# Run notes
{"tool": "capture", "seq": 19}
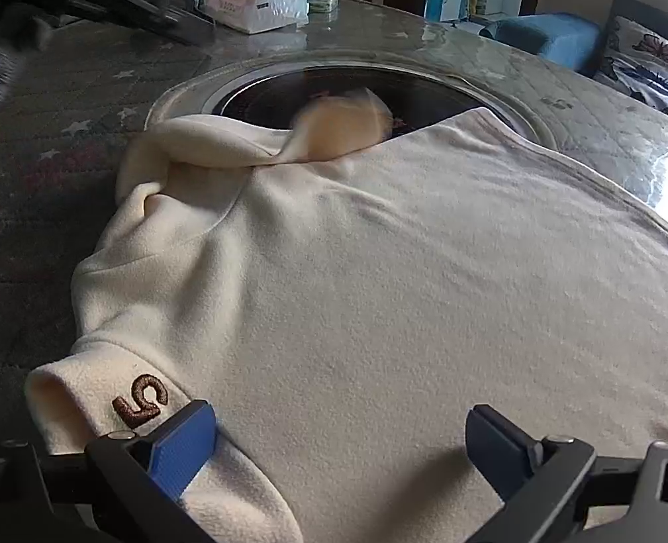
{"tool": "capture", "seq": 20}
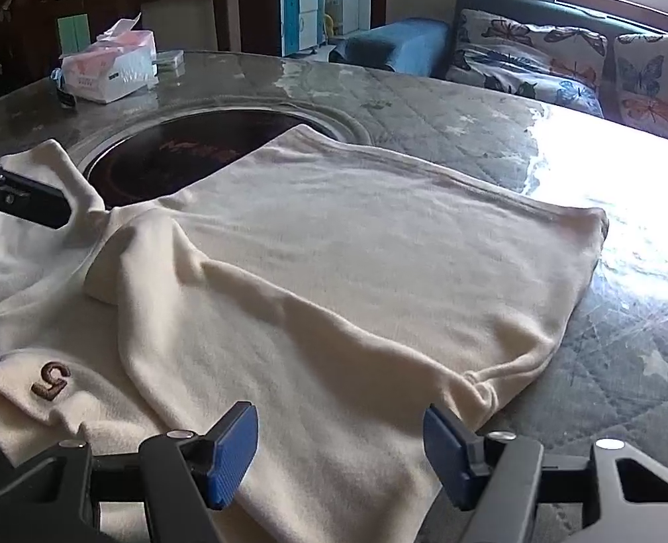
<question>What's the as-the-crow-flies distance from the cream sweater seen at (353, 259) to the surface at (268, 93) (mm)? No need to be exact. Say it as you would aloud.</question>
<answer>three hundred sixty-two millimetres</answer>
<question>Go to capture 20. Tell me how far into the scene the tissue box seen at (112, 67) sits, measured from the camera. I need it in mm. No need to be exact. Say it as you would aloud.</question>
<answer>five hundred fifty-four millimetres</answer>
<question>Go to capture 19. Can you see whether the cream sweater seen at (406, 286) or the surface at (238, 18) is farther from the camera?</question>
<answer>the surface at (238, 18)</answer>
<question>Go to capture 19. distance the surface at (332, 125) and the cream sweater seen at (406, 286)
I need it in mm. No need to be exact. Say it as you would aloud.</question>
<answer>one hundred thirty-two millimetres</answer>
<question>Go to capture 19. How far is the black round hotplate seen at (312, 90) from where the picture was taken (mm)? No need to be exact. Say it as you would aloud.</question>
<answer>four hundred two millimetres</answer>
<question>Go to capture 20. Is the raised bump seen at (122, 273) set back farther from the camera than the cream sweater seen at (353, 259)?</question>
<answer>no</answer>
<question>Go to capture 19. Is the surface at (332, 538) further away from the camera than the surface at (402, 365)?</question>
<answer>no</answer>
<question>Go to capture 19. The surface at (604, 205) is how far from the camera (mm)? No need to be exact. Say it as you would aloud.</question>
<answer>two hundred eighty-four millimetres</answer>
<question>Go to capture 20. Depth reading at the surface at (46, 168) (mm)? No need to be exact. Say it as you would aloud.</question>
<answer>four hundred three millimetres</answer>
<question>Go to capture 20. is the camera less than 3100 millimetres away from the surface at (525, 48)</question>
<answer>yes</answer>
